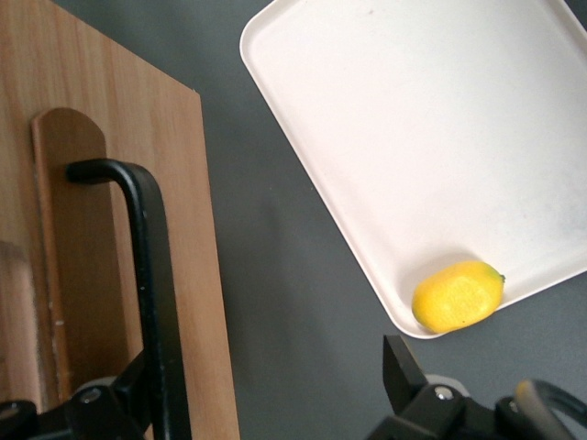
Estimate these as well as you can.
the yellow lemon, width -> 0.052 meters
Before I go further, how long is the yellow lemon? -> 0.083 meters
How far is the beige tray at column 413, row 120 located from the yellow lemon at column 458, row 295? -> 0.173 meters
Camera-to-yellow lemon range? -> 0.306 meters
